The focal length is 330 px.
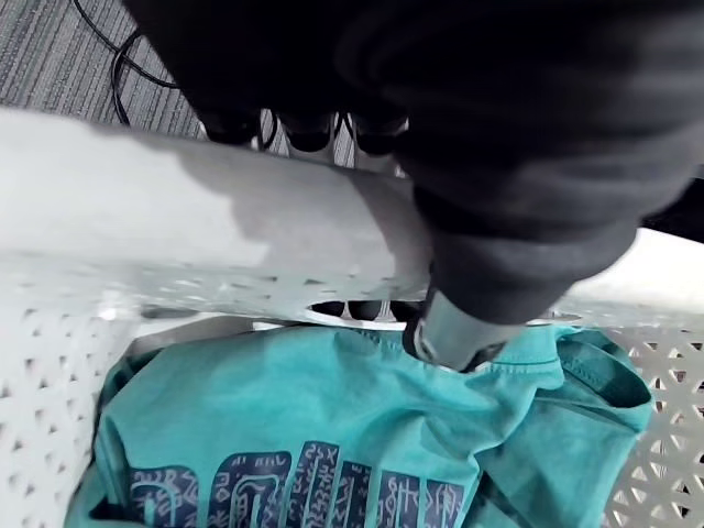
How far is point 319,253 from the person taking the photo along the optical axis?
3.00 inches

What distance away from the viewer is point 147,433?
0.507ft

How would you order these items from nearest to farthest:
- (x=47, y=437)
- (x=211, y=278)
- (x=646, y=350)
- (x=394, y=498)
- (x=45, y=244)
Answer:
(x=45, y=244), (x=211, y=278), (x=47, y=437), (x=394, y=498), (x=646, y=350)

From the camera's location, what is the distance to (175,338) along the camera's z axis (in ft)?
0.589

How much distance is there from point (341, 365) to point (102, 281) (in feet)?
0.376

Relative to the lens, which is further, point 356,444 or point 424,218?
point 356,444

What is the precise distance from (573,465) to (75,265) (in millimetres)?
225

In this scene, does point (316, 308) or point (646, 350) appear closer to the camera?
point (316, 308)

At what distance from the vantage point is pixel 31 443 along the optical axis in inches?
5.11

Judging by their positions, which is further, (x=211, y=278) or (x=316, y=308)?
(x=316, y=308)

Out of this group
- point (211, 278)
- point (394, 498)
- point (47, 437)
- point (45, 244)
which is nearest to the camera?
point (45, 244)

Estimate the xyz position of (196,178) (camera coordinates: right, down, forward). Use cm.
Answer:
(-3.2, -1.9, 6.7)

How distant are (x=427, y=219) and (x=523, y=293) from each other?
23 millimetres

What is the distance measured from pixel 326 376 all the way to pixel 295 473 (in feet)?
0.157

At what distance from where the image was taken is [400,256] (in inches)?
3.12

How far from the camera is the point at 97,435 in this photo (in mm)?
158

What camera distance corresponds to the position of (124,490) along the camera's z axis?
15.2 centimetres

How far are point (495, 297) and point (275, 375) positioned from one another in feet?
0.430

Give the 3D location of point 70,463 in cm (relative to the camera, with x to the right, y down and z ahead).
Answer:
(-13.0, 8.5, 14.9)

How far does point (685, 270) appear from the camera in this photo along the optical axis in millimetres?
105

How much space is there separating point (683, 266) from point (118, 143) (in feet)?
0.512

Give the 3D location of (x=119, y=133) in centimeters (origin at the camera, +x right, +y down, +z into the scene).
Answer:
(-4.6, -2.7, 6.4)

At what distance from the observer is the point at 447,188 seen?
0.183 feet
